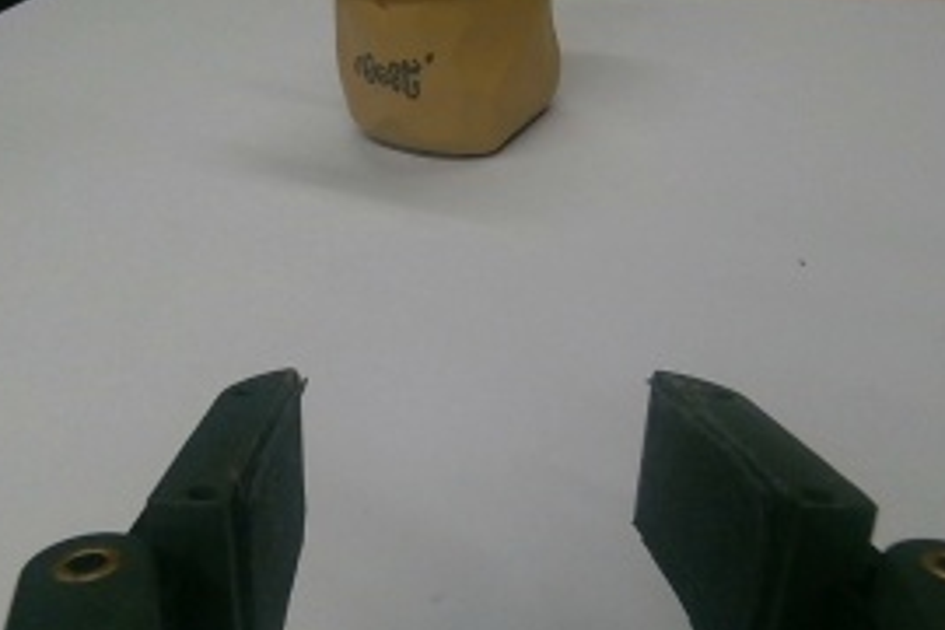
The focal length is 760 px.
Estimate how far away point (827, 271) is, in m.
0.21
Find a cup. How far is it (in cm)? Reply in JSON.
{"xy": [446, 68], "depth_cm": 25.9}
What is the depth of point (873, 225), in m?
0.22
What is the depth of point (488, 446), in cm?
18.8
